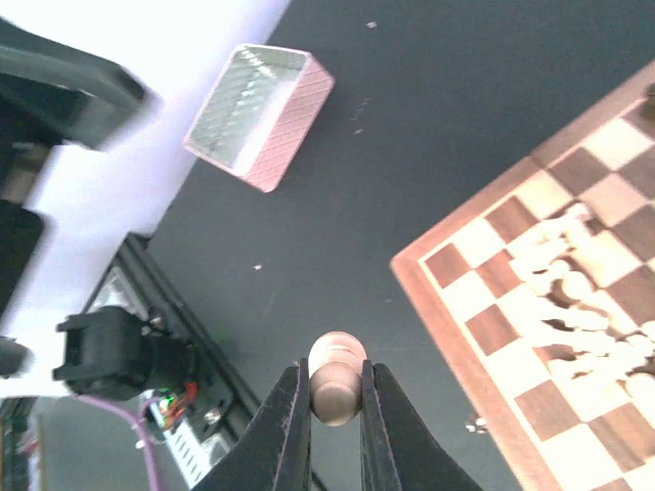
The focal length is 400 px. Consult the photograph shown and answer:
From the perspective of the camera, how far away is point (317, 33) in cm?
56.2

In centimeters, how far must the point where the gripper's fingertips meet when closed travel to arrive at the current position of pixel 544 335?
21.9

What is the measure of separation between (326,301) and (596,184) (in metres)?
0.254

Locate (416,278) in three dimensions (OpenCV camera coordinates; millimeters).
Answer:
(78, 27, 339)

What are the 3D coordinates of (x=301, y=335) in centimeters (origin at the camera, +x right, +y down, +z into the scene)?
(-2.3, 9.3, 42.4)

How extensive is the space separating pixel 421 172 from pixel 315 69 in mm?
197

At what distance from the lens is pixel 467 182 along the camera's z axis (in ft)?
1.193

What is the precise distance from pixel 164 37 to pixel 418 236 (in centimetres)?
50.9

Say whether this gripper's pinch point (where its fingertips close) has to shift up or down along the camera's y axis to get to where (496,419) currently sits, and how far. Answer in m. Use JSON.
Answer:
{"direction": "down", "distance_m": 0.086}

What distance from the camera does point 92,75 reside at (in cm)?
11.1

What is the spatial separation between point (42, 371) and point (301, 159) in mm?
570

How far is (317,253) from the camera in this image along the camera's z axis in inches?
17.45

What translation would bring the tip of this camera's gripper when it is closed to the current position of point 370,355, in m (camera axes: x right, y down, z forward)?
(0.041, 0.067, 0.275)

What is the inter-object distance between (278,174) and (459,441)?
35.7 centimetres

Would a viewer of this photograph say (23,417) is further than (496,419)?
Yes

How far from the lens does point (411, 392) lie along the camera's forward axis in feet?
1.106

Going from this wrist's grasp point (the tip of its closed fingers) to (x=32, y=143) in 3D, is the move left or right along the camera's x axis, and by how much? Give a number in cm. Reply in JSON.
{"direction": "left", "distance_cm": 12.6}

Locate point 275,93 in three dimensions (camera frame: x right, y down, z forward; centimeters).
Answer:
(-6.9, -22.3, 58.0)

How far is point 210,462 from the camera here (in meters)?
0.437

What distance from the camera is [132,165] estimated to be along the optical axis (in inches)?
26.14

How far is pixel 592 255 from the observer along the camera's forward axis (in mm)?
268

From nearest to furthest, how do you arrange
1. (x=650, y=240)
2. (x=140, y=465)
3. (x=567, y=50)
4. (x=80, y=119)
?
1. (x=80, y=119)
2. (x=650, y=240)
3. (x=567, y=50)
4. (x=140, y=465)

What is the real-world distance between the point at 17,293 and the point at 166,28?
578 mm

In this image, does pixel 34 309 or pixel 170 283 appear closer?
pixel 170 283

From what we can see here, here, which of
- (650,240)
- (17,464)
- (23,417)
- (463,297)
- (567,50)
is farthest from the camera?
(23,417)

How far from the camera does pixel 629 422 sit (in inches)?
9.18
